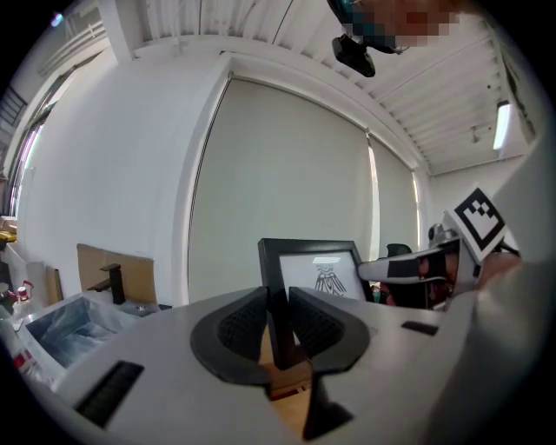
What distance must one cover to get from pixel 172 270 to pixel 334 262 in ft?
2.37

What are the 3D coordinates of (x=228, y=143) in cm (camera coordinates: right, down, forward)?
(-36.1, -57.1, 83.8)

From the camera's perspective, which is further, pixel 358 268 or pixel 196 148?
pixel 196 148

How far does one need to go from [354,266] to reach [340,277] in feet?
0.10

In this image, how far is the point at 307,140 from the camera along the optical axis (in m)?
1.07

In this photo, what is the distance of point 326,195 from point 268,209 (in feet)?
1.78

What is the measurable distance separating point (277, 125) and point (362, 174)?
106.3 cm

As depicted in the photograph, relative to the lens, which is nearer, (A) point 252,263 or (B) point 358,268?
(B) point 358,268

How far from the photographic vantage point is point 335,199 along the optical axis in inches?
44.34

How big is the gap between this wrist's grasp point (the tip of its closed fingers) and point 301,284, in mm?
20

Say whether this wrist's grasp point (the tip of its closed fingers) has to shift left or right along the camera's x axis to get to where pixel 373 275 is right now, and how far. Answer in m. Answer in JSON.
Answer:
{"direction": "right", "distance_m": 0.103}

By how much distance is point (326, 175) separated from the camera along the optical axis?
3.635 feet

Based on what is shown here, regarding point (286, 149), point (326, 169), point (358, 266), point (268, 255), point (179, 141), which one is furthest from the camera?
point (326, 169)

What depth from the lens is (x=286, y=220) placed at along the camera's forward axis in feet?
3.13

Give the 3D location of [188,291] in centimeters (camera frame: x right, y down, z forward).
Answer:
(-57.1, 44.3, 68.5)

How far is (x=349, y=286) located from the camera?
0.14 meters

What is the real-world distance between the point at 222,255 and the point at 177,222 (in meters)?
0.34

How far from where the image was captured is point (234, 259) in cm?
81.2

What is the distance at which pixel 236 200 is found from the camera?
84.2cm

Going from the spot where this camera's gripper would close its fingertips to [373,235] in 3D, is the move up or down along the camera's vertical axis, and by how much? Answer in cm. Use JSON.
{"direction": "down", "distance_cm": 10.3}

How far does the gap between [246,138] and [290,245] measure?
3.391 feet

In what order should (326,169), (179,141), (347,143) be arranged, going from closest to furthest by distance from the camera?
(179,141)
(326,169)
(347,143)

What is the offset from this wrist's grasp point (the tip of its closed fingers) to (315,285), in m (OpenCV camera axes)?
(0.031, 0.011, 0.014)

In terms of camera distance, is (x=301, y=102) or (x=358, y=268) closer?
(x=358, y=268)

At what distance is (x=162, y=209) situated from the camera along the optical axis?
0.51 m

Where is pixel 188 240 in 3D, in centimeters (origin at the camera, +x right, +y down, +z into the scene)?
(-55.2, 11.2, 72.4)

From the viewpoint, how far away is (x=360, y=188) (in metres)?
1.26
